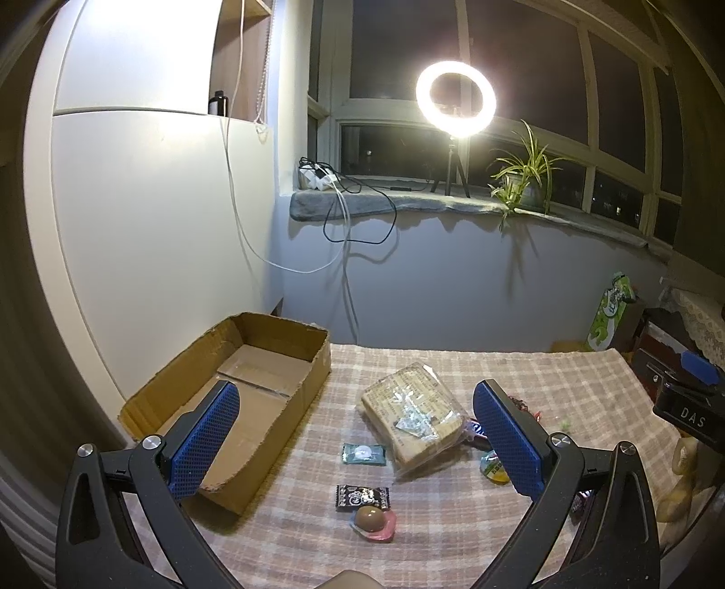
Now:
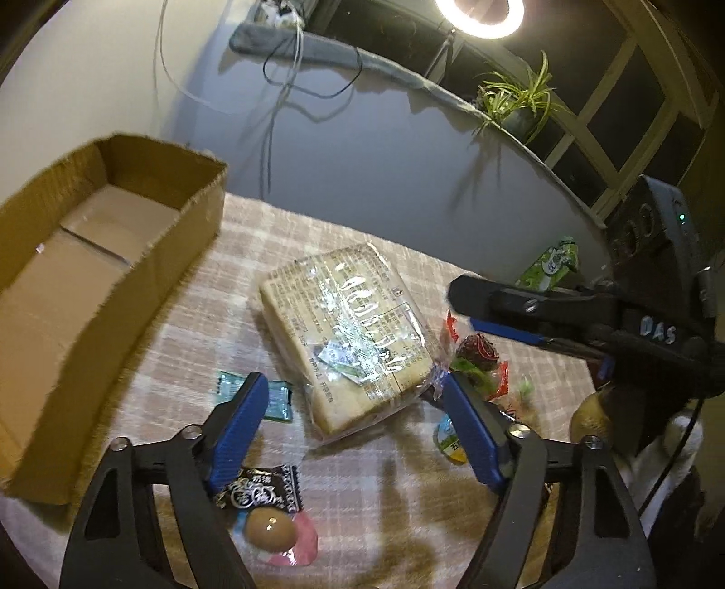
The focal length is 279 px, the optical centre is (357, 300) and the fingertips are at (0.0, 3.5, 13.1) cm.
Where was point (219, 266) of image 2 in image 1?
[335, 390]
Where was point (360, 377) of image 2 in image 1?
[419, 433]
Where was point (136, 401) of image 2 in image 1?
[294, 462]
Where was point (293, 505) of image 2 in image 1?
[384, 506]
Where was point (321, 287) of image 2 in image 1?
[394, 391]
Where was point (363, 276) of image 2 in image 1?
[416, 381]
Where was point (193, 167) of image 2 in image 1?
[306, 333]
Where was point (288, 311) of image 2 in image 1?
[378, 406]
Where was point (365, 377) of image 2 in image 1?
[421, 432]
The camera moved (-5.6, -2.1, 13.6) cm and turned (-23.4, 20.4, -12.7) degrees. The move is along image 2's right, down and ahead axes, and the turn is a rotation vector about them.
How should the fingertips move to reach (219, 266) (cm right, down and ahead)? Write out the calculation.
In image 1: (335, 390)
Lens distortion: small
Without the rotation = (335, 390) rotated by (23.4, -20.4, 12.7) degrees = (222, 257)
Parallax in y = 257 - 266 = -9 px, too small to triangulate
Depth ~ 19.5 cm
Right of the camera ~ -10.6 cm
Down from the camera ~ -2.6 cm
From the fingertips = (right, down, depth) - fingertips = (-10.6, -2.6, 19.5) - (0.0, 3.5, 13.1) = (-10.6, -6.1, 6.4) cm
Between the fingers? no
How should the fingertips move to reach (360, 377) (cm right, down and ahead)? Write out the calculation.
In image 1: (419, 433)
Lens distortion: too large to triangulate
Depth ~ 14.8 cm
Right of the camera = (x - centre x) * depth / focal length = (360 - 357) * 14.8 / 279 = 0.2 cm
Down from the camera = (y - centre y) * depth / focal length = (377 - 300) * 14.8 / 279 = 4.1 cm
From the fingertips = (right, down, depth) - fingertips = (0.2, 4.1, 14.8) - (0.0, 3.5, 13.1) = (0.2, 0.6, 1.7) cm
Between the fingers? maybe
